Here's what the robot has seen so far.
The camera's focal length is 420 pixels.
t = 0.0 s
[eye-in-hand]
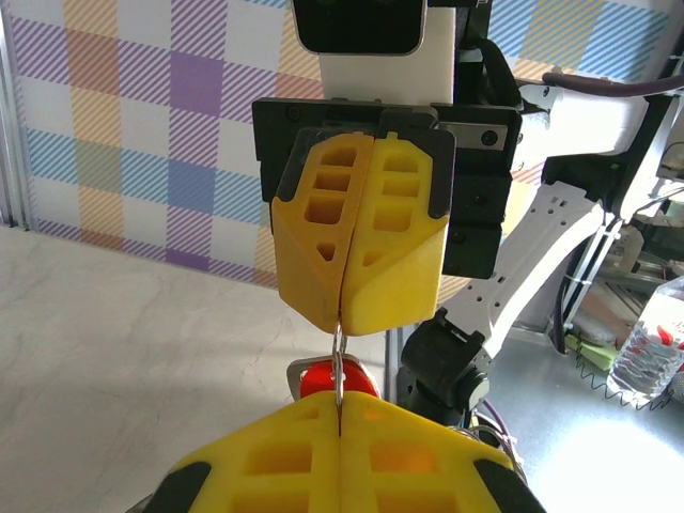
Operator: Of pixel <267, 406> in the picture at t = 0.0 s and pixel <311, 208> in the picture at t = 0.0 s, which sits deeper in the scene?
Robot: Pixel <267, 406> in the picture at t = 0.0 s.
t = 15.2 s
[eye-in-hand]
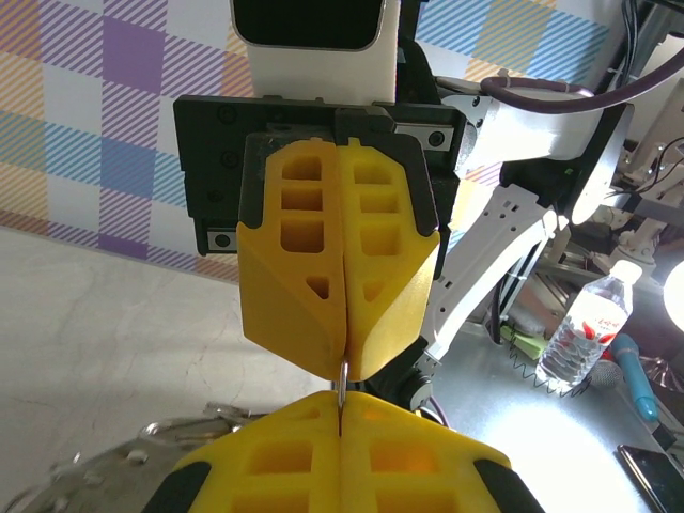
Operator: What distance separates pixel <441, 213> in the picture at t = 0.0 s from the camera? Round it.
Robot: 4 in.
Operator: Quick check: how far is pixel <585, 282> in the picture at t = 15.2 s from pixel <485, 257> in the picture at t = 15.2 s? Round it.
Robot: 36 in.
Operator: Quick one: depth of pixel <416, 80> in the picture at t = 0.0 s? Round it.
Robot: 6 in.
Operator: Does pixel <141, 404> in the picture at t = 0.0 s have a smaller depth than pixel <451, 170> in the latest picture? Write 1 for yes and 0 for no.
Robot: 0
